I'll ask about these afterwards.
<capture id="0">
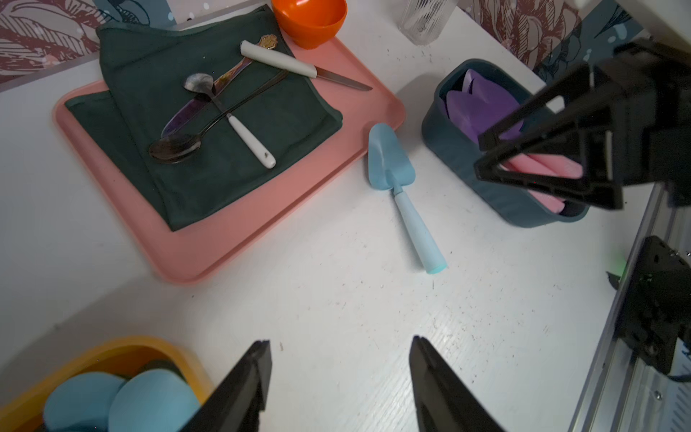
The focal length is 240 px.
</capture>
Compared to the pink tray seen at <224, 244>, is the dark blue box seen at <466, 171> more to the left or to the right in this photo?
right
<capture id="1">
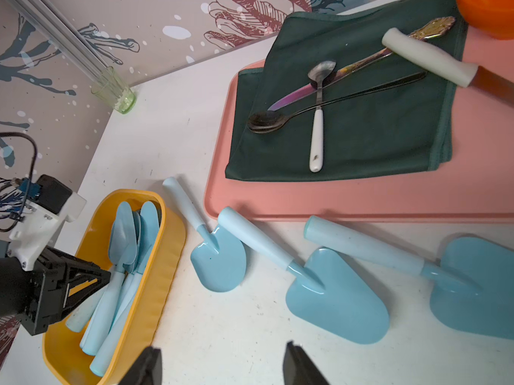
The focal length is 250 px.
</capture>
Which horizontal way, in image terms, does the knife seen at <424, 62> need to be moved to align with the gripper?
left
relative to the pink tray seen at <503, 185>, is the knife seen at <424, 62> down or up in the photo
up
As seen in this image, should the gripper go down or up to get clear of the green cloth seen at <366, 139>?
down
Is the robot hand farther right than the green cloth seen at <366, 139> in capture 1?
no
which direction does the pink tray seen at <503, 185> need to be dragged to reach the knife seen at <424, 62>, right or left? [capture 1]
left
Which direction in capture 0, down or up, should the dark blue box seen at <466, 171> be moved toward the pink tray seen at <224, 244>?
down
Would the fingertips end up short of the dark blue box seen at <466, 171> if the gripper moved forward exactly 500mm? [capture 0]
no
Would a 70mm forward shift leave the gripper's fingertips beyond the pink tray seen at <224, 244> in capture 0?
no
